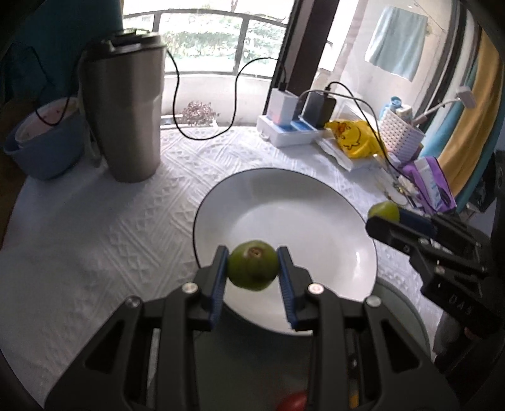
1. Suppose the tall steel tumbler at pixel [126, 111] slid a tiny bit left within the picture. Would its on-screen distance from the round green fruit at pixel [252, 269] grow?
yes
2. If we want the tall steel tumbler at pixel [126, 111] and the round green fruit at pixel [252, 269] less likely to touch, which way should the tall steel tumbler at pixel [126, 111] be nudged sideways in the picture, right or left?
left
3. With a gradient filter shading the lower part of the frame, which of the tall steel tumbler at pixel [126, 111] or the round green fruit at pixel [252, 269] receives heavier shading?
the round green fruit
